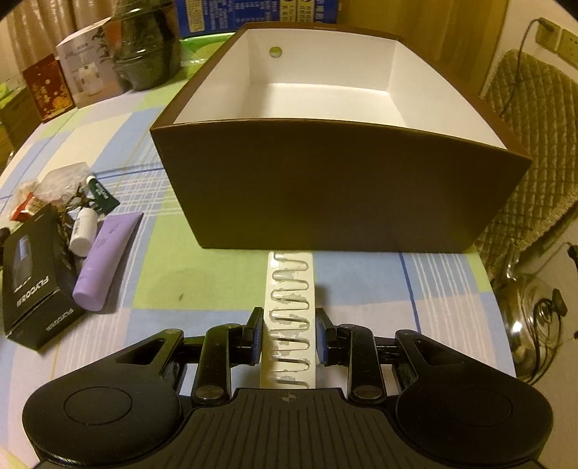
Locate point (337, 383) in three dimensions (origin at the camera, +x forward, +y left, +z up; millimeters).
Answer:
(146, -30, -79)

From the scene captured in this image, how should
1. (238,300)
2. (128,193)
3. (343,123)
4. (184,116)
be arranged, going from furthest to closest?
1. (128,193)
2. (238,300)
3. (184,116)
4. (343,123)

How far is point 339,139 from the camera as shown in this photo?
0.13 metres

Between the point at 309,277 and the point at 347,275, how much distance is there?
0.07m

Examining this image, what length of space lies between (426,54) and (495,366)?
1.200 ft

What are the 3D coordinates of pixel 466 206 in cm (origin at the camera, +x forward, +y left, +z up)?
(16.3, -13.0, 3.1)

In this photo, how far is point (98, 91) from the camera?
40.0 centimetres

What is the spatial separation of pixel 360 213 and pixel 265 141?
8.2 cm

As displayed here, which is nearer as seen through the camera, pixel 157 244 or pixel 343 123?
pixel 343 123

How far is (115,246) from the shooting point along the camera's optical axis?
201 millimetres

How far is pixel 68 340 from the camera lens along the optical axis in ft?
0.54

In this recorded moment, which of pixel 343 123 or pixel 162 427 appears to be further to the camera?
pixel 343 123

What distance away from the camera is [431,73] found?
0.785ft

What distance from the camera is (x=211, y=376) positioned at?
0.07 m

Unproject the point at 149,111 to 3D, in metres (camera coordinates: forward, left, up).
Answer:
(0.368, 0.232, 0.234)

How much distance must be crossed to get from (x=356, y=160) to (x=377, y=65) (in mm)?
354

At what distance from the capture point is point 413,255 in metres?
0.21

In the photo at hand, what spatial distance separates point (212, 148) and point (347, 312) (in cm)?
14.1

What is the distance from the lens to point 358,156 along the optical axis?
0.14 metres

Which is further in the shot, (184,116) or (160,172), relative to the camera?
(160,172)

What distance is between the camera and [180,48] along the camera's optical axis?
15.87 inches

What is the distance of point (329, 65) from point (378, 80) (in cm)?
8.9

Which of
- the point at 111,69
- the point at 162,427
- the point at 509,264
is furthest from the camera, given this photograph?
the point at 509,264
